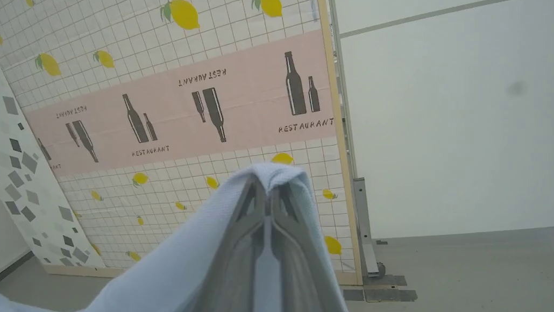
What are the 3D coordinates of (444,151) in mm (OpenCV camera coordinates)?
(584, -14, 955)

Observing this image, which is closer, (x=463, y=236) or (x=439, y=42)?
(x=439, y=42)

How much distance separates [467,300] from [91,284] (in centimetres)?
168.7

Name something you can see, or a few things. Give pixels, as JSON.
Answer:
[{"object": "garment", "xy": [269, 176]}]

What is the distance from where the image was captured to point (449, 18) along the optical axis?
808mm

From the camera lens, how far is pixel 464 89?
87.3 cm

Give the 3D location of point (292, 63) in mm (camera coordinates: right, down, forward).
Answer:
(46, -266, 762)

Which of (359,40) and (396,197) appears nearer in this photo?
(359,40)

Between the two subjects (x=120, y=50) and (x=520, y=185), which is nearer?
(x=120, y=50)

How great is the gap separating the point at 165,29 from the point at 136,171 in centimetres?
55.2

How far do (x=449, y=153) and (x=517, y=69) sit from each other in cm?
31.3

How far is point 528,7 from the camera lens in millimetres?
761

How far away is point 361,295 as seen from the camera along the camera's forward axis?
0.985 m

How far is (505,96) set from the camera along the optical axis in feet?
2.813

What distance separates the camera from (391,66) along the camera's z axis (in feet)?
2.906

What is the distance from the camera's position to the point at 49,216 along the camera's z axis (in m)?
1.240

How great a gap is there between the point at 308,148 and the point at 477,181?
0.636 metres

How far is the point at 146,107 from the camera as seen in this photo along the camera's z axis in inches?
35.53
